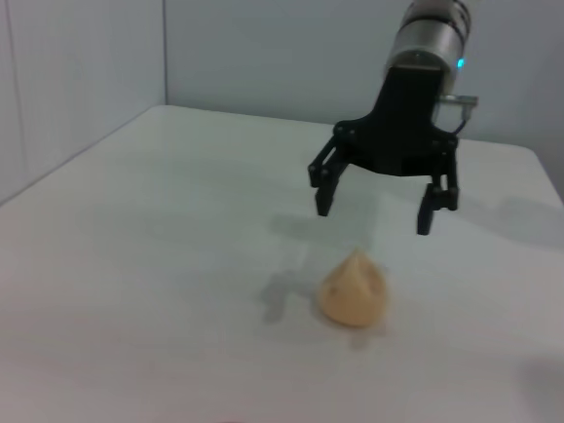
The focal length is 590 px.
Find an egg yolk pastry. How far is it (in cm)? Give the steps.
Pixel: (353, 290)
Edge pixels: (331, 320), (381, 270)
Apparent size = sqrt((381 - 331)^2 + (320 - 270)^2) = 71 px
Physical size: about 5.6 cm
Distance = focal length * physical size / apparent size = 590 * 5.6 / 71 = 46.5 cm
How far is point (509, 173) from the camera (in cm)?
79.7
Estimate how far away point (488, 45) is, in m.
0.876
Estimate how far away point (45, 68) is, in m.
0.660
